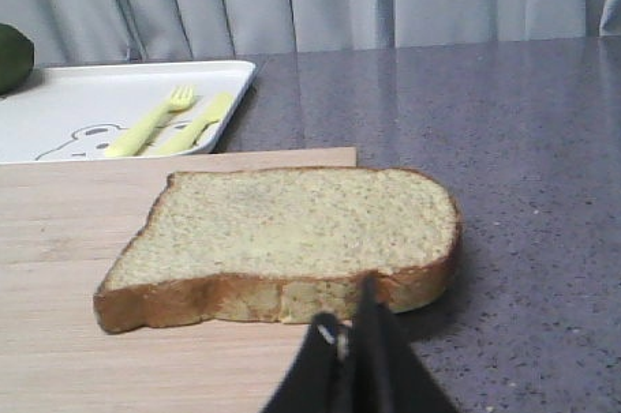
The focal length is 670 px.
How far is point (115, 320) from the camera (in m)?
0.254
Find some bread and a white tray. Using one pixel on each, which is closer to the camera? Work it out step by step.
Bread: at (273, 244), depth ~ 27.6 cm
White tray: at (70, 111), depth ~ 58.6 cm
Depths: 27.6 < 58.6
Closer: bread
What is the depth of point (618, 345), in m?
0.259
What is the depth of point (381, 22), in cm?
75.0
